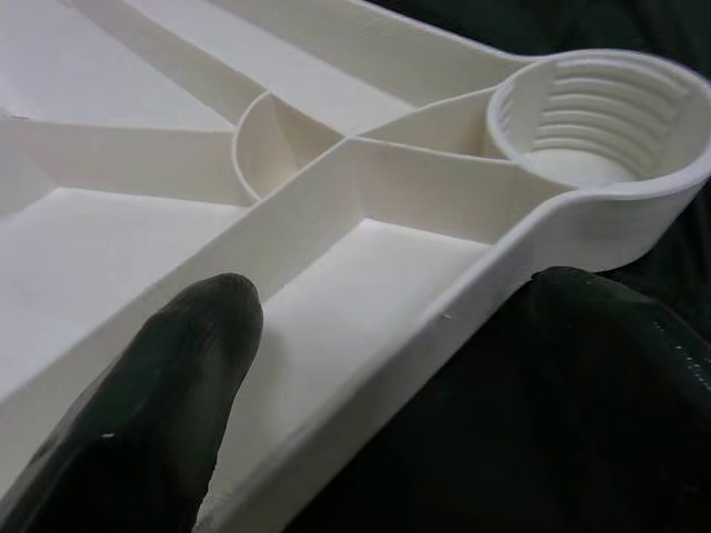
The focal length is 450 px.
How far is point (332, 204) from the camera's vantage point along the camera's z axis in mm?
146

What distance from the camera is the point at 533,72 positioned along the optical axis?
143mm

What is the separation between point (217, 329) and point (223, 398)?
0.012 m

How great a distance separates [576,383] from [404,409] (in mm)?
45

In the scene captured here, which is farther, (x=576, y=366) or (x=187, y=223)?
(x=187, y=223)

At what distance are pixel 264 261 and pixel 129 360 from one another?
0.249 ft

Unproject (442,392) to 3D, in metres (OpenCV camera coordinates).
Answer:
(0.021, 0.033, 0.115)

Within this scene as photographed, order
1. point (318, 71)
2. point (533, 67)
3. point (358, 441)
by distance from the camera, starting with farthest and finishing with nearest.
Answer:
point (318, 71), point (533, 67), point (358, 441)

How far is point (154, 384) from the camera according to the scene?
5.8cm

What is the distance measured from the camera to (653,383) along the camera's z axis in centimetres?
6.4

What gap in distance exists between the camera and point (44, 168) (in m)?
0.199

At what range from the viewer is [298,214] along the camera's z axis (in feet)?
0.457

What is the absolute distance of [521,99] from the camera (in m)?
0.147

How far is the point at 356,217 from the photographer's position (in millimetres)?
154

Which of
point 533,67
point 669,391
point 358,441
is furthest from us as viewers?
point 533,67

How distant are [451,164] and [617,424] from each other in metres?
0.082

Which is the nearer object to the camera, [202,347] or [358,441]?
[202,347]

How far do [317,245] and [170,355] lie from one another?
0.088m

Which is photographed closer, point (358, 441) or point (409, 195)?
point (358, 441)

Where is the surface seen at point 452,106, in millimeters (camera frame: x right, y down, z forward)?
(30, -53, 148)

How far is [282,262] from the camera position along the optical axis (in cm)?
14.1

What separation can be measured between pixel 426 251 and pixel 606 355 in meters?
0.077

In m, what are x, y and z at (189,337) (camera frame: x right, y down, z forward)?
(-0.026, 0.011, 0.068)
